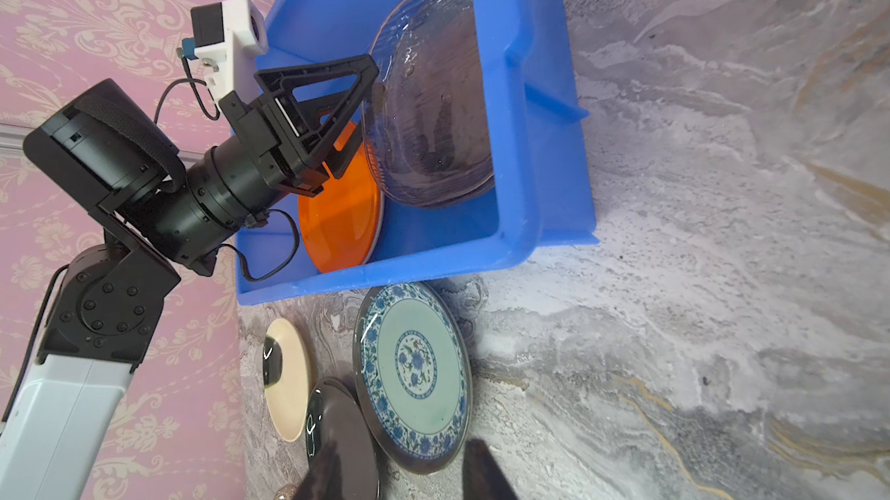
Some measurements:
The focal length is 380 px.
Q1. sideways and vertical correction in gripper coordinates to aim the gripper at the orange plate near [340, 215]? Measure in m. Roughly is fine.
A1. Shift 0.06 m left and 0.06 m down.

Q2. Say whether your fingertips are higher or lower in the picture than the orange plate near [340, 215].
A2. In the picture, the fingertips appear lower than the orange plate near [340, 215].

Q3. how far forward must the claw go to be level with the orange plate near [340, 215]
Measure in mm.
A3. Roughly 310 mm ahead of the tips.

